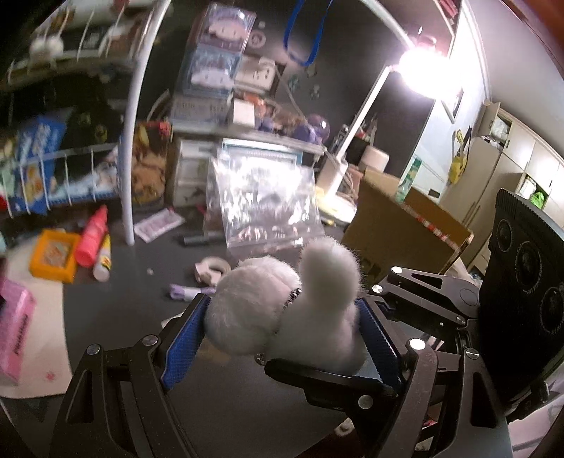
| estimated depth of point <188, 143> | 30.9 cm. |
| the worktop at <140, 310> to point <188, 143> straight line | 26.2 cm. |
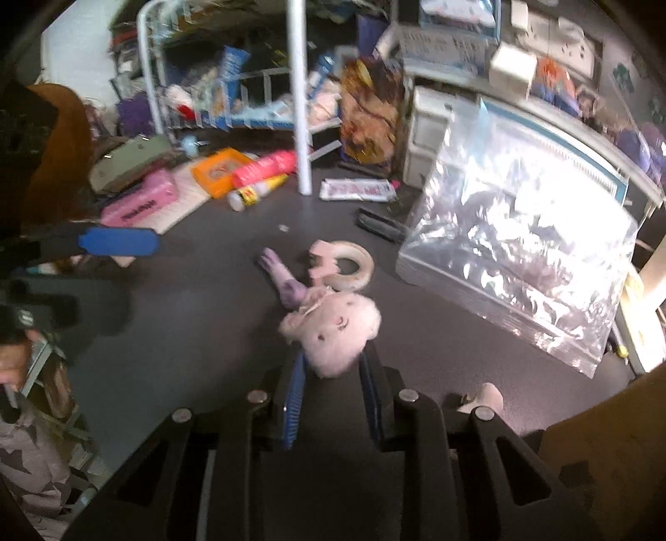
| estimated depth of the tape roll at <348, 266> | 20.2 cm. |
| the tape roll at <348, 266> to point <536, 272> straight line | 15.7 cm. |
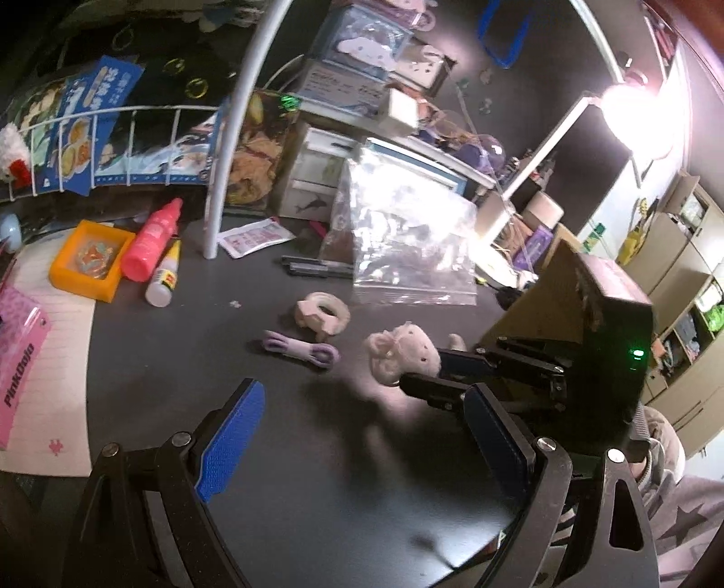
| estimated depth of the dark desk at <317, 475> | 15.6 cm. |
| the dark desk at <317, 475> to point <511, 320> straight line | 25.6 cm. |
